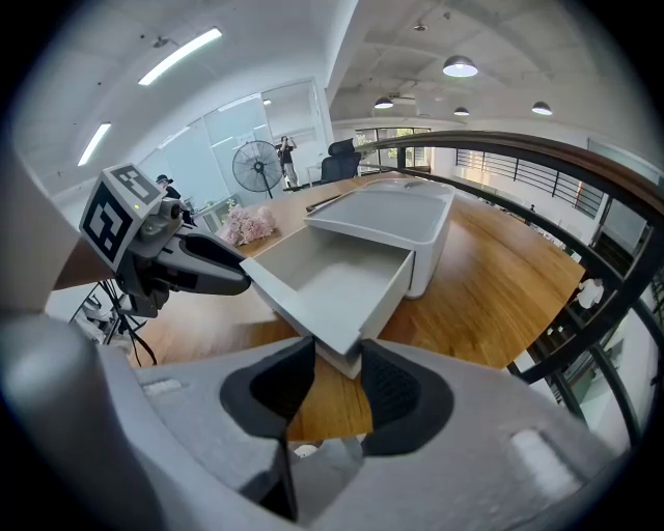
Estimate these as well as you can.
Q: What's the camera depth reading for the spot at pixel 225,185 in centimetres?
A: 257.6
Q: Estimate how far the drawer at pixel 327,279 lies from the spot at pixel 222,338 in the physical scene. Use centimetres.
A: 18.1
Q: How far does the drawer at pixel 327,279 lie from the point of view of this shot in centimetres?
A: 20.1
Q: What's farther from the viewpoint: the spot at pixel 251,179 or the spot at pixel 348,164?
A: spot at pixel 251,179
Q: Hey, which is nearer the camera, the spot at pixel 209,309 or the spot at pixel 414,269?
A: spot at pixel 414,269
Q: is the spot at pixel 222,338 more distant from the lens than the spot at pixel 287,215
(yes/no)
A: no
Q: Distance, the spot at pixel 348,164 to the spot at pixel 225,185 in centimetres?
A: 260.6
